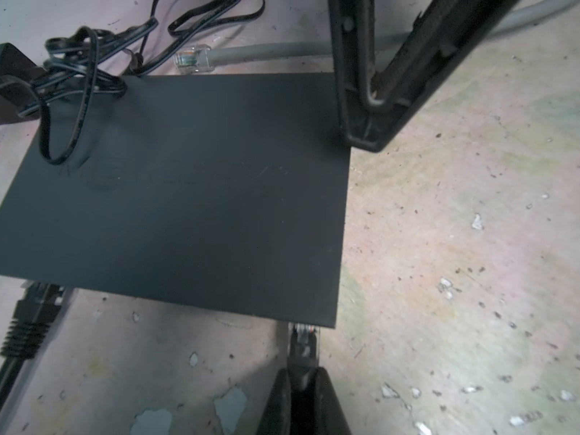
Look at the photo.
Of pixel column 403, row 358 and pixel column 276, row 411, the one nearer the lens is pixel column 276, row 411.
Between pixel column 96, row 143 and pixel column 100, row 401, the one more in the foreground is pixel column 100, row 401.
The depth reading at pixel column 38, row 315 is 11 cm.
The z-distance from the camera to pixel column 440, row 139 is 12 cm.
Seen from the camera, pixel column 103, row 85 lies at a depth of 14 cm.
